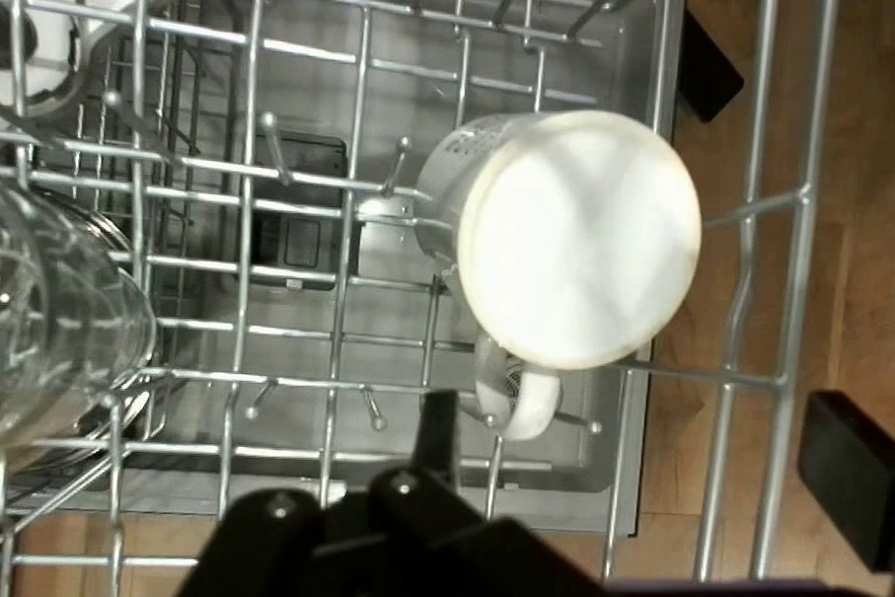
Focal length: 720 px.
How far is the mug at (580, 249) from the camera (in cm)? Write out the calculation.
Actual span ≈ 8.2 cm
Edges: (458, 296), (699, 204)
Span in pixels = √((699 − 458)² + (296 − 204)²) = 258 px
Depth = focal length × actual span ÷ span in pixels = 720 × 8.2 ÷ 258 = 22.9 cm
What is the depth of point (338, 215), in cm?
30.5
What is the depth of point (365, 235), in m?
0.708
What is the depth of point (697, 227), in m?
0.232
